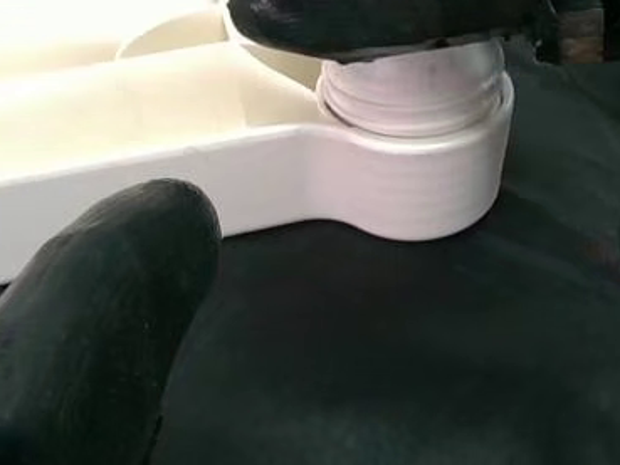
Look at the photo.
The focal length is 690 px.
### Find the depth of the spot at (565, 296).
17.1cm.

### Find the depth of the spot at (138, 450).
7.6cm.

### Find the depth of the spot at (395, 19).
11.7cm.

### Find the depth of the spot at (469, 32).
11.9cm.

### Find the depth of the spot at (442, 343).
16.6cm.

